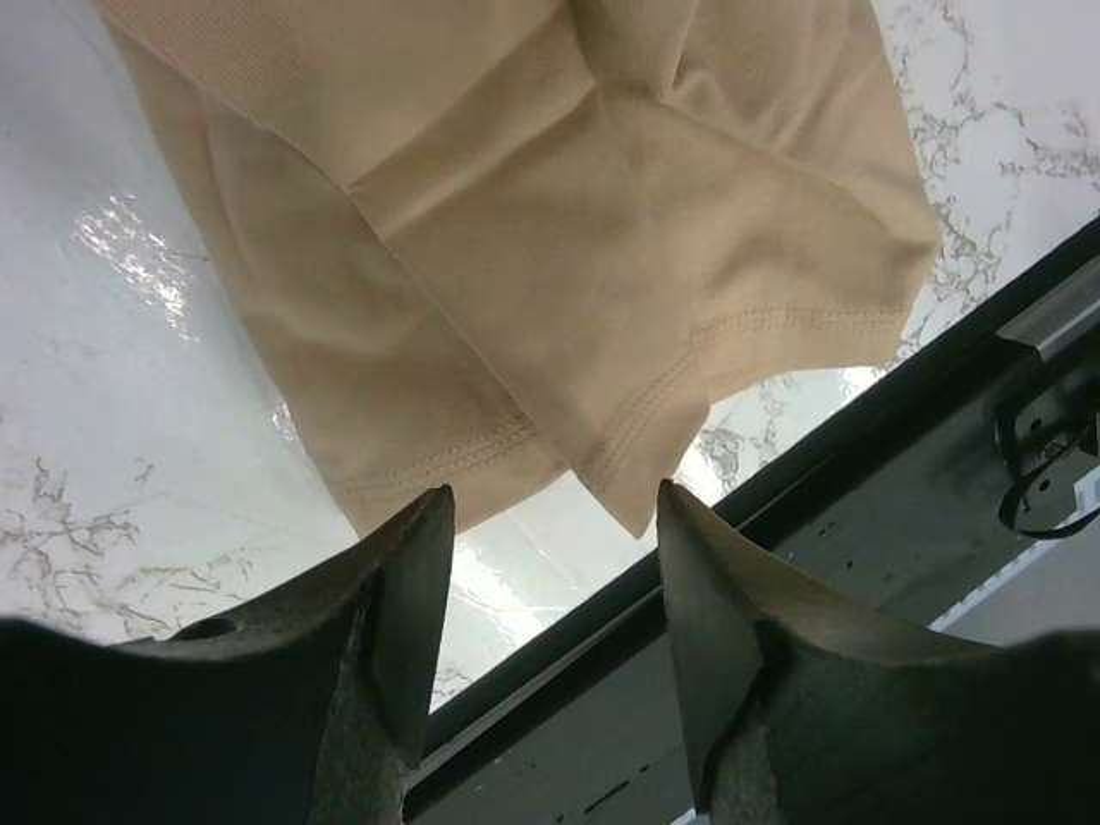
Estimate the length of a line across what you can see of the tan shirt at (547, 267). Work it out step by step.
Actual size ≈ 18.8 cm
Opposite edges: (219, 267), (928, 267)
Size in the image = 928 - 219 = 709 px
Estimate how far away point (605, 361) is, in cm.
16.2
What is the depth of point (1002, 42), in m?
0.20
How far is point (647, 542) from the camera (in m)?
0.24
